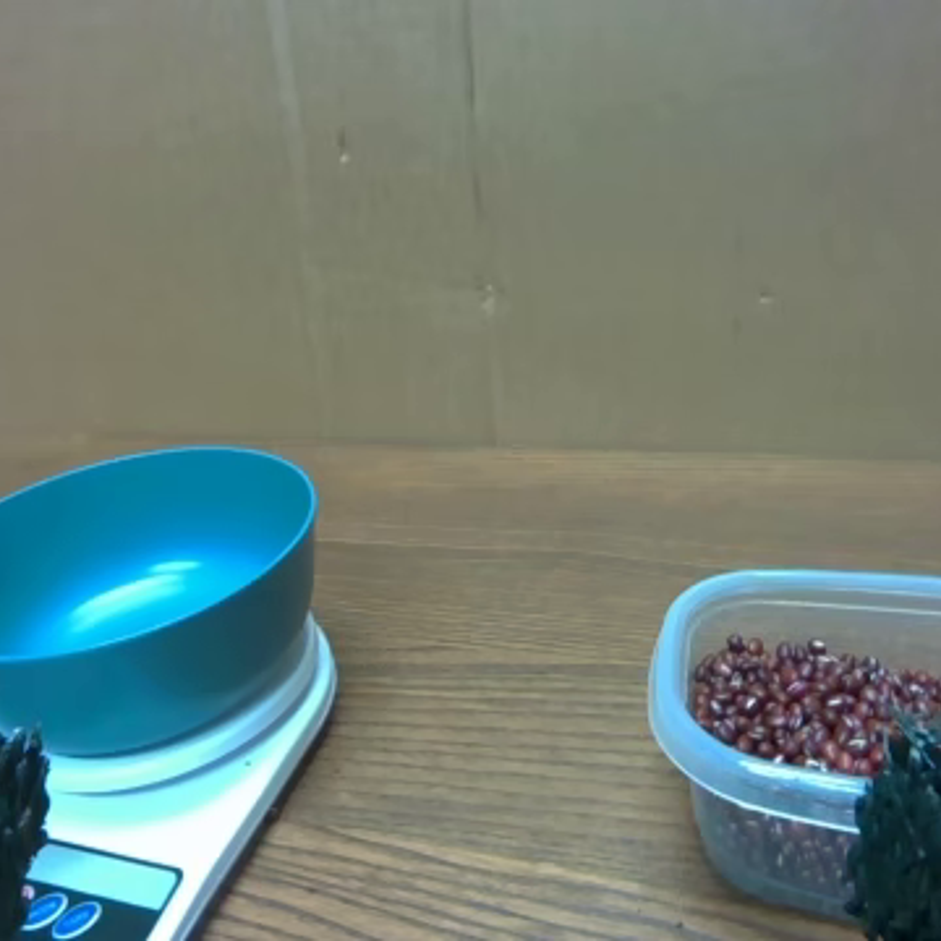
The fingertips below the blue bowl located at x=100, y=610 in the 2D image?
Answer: Yes.
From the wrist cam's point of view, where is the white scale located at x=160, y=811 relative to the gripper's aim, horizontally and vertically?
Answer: Correction is 4.5 inches to the left and 7.0 inches down.
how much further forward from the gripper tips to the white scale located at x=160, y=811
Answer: Around 6.4 inches forward.
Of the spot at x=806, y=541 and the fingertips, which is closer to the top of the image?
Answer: The spot at x=806, y=541 is nearer the top of the image than the fingertips.
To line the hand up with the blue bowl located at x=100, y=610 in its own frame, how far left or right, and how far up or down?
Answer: To center the blue bowl located at x=100, y=610 on the tool axis, the gripper moves 7.0 inches to the left and 6.4 inches down.
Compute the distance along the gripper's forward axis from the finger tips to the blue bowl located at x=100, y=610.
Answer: 10.7 inches from the fingertips.
